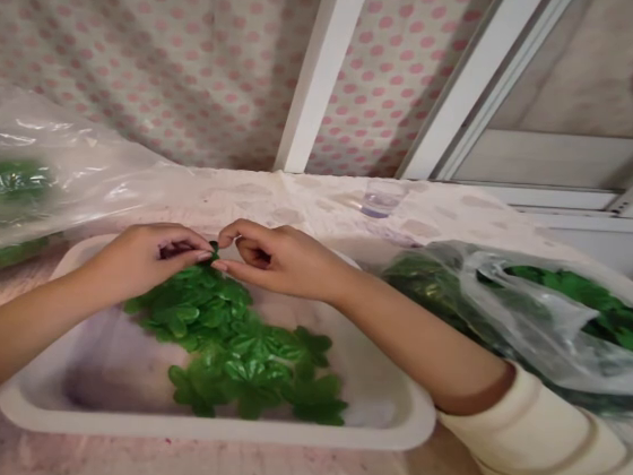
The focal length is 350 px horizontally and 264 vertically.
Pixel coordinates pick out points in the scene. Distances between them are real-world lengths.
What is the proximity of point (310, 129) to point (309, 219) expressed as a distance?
271 millimetres

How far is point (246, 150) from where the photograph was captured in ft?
2.743

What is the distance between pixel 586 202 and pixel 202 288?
1.087 meters

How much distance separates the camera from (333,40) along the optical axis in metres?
0.579

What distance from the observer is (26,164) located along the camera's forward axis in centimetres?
25.8

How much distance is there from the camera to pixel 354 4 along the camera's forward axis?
1.766 ft

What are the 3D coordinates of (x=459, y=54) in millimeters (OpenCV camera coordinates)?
(272, -474, 752)

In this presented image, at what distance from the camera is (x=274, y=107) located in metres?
0.730

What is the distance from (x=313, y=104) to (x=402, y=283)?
46.4 centimetres

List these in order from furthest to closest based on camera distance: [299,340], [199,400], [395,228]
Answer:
[395,228] > [299,340] > [199,400]

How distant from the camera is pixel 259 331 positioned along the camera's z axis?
34.8 cm

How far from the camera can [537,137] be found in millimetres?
1808

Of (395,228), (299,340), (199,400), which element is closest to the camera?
(199,400)

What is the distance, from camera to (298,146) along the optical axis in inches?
28.73

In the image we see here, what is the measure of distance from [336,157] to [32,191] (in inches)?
29.03

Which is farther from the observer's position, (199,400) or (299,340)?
(299,340)

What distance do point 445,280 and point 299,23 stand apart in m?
0.636

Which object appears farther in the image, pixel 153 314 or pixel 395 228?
pixel 395 228

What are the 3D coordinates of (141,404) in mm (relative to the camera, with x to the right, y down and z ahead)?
(-134, 173, 276)

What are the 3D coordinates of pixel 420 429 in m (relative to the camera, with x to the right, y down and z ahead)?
(0.057, 0.157, 0.285)

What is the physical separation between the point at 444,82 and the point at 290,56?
0.327m

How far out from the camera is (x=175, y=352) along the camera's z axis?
31.5cm
